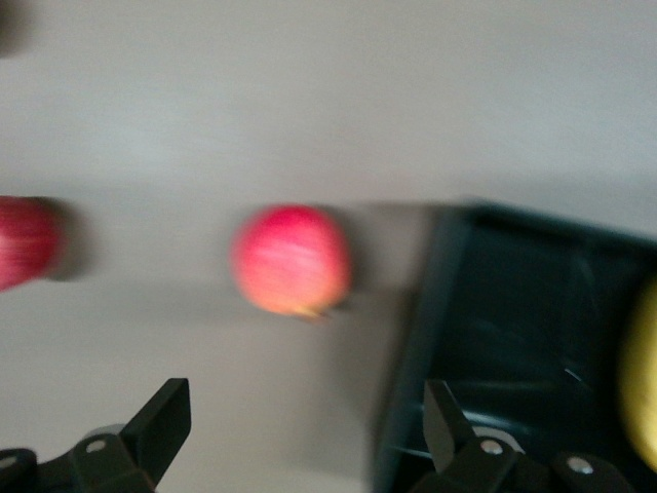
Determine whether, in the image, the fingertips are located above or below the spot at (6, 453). The fingertips appear above the spot at (6, 453) in the image.
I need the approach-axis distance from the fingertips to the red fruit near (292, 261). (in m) The red fruit near (292, 261) is 0.092 m ahead.
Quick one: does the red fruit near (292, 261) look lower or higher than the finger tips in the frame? In the frame, the red fruit near (292, 261) appears higher than the finger tips.
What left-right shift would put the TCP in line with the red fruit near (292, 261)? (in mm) 15 mm to the left, more or less.
